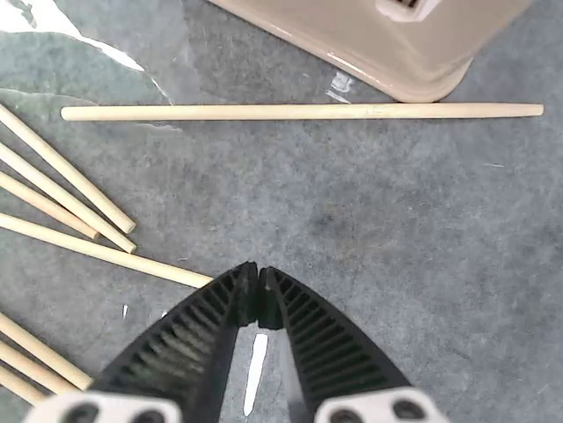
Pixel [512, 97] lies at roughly 15.7 centimeters from the camera.
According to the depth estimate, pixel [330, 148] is 16.4 centimeters from the camera.
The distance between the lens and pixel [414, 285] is 16.1 centimeters.
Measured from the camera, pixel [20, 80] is 17.8 centimeters away.
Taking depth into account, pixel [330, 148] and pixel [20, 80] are 14.0 centimeters apart.
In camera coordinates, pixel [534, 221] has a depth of 15.6 centimeters.
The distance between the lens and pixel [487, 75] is 15.8 centimeters.
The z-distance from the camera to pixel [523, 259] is 15.7 centimeters.
